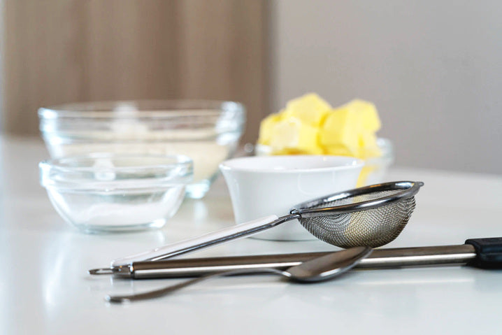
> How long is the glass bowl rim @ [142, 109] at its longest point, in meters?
About 0.152 meters
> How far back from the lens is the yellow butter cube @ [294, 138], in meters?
About 0.601 meters
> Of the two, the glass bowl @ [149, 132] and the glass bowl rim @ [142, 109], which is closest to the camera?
The glass bowl
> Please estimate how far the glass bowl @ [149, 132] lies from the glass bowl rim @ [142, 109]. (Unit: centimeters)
About 15.5 centimeters
